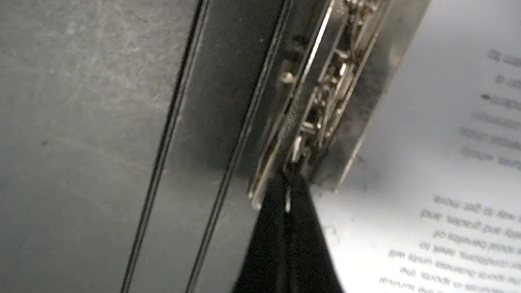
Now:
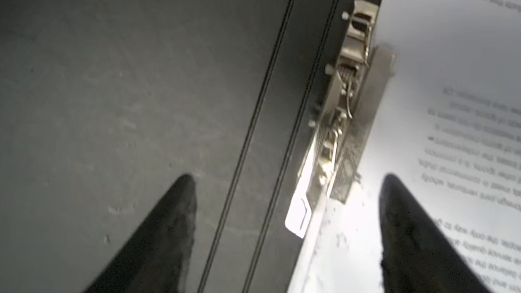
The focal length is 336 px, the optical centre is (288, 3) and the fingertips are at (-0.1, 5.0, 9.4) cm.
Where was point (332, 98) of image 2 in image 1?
[325, 37]
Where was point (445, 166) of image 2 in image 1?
[499, 136]
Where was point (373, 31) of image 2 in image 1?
out of view
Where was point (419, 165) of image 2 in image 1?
[459, 135]
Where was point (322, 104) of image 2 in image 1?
[307, 46]
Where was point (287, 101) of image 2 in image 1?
[242, 38]
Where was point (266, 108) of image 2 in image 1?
[200, 52]
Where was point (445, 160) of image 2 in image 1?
[502, 127]
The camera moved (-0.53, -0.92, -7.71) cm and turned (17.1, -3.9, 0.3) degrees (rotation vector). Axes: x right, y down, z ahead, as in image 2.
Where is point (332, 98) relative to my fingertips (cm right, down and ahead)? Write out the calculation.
In image 1: (325, 37)
Lens distortion: small, but non-square pixels can throw off triangulation
Depth by eye ≈ 15.1 cm
Right of the camera ≈ 2.0 cm
Down from the camera ≈ 4.0 cm
Offset = (right, down, depth) − fingertips = (2.0, 4.0, 15.1) − (-0.1, 5.0, 9.4) = (2.1, -1.0, 5.7) cm
Between the fingers? no
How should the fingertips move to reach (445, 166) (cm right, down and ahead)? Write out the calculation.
In image 1: (499, 136)
Lens distortion: small
With the camera's turn undone = (499, 136) rotated by (-17.1, 3.9, -0.3) degrees = (580, 283)
Disparity in x = 580 − 445 = 135 px
Pixels from centre = 580 − 288 = 292 px
Depth = (focal length × move right − pixels from centre × move ahead) / disparity = (336 × (-0.53) − 292 × (-7.71)) / 135 = (-178.08 − (-2251.32)) / 135 = 2073.24 / 135 = 15.4 cm
Right of the camera ≈ 7.1 cm
Down from the camera ≈ 7.0 cm
Offset = (right, down, depth) − fingertips = (7.1, 7.0, 15.4) − (-0.1, 5.0, 9.4) = (7.2, 2.0, 6.0) cm
Between the fingers? no
